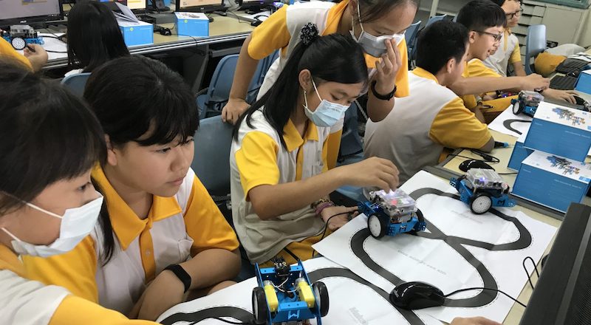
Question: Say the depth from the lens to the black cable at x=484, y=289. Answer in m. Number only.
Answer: 1.25

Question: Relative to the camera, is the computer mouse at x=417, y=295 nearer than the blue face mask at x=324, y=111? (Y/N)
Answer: Y

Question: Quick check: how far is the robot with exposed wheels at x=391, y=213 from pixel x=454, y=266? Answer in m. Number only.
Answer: 0.17

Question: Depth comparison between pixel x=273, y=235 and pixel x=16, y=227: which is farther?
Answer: pixel x=273, y=235

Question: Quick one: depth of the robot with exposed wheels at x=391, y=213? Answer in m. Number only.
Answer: 1.34

